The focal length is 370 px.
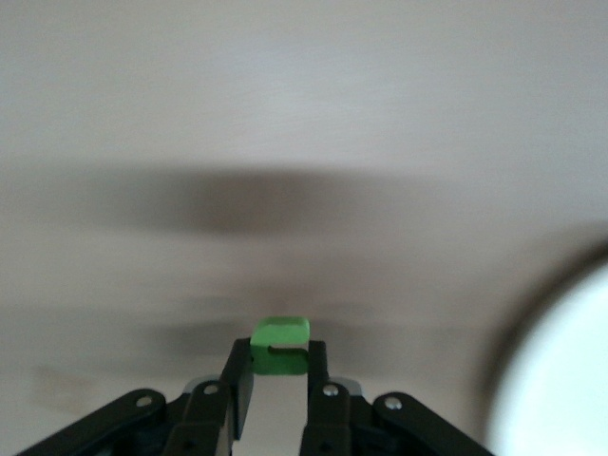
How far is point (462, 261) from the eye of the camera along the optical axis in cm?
18.2

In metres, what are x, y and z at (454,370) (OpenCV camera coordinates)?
(0.078, 0.074, 0.192)

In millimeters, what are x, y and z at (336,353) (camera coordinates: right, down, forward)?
(16, 64, 190)

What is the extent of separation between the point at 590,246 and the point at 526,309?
0.143ft

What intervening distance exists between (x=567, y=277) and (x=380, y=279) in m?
0.095

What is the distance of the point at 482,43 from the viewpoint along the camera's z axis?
163mm

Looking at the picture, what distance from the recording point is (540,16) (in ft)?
0.531

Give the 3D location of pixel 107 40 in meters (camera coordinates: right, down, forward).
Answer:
(-0.087, -0.083, 0.159)

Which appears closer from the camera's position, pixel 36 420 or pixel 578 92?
pixel 578 92

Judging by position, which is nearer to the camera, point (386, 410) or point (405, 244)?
point (386, 410)

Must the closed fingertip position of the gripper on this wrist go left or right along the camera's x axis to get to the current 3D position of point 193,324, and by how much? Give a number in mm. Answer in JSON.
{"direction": "left", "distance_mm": 46}

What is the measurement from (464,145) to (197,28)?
131 mm

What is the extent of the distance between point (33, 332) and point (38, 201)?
0.067 meters

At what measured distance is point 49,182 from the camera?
17.0 centimetres

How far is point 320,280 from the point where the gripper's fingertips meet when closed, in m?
0.043

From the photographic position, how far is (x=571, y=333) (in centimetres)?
18.2

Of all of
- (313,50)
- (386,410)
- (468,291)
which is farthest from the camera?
(468,291)

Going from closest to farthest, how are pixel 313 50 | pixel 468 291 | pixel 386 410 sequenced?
pixel 386 410, pixel 313 50, pixel 468 291

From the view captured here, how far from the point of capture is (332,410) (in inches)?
4.23

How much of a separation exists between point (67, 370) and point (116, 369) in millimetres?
25

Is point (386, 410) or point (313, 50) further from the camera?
point (313, 50)

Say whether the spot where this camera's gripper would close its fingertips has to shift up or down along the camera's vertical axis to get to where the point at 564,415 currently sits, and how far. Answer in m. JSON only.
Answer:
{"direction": "down", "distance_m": 0.038}

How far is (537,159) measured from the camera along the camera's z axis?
0.569ft

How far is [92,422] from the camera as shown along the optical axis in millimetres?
101

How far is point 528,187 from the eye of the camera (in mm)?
176

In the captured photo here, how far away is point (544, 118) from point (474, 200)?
4.9cm

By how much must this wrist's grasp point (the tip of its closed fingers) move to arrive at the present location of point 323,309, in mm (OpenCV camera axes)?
(19, -20, 22)
